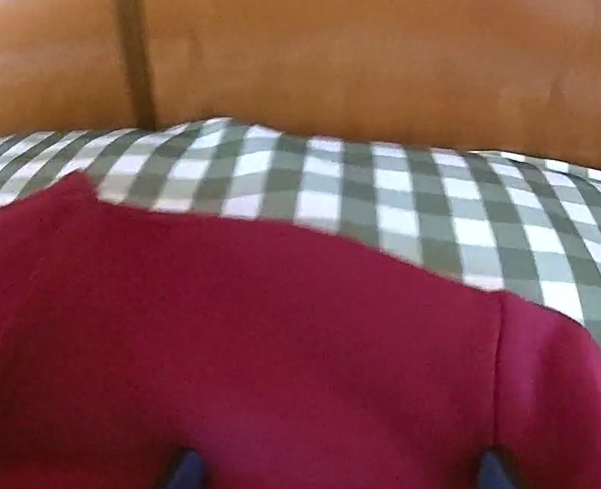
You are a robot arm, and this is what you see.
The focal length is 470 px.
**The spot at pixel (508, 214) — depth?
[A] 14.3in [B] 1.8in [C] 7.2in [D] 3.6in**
C

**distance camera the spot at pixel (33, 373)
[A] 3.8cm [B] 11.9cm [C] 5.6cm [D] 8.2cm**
B

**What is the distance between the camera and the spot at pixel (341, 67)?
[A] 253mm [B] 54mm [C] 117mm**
A

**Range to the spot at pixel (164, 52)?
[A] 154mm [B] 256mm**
B

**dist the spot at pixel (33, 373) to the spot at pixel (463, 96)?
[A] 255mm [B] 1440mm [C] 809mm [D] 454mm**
A

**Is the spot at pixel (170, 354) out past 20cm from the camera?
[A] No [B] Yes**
A

